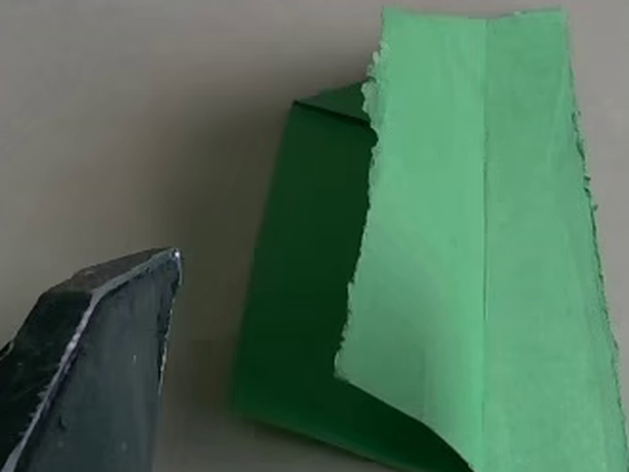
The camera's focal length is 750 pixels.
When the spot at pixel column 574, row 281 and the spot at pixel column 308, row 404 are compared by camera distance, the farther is the spot at pixel column 574, row 281.
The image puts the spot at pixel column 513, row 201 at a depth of 16.1 cm.
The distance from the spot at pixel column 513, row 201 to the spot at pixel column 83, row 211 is 8.9 cm.
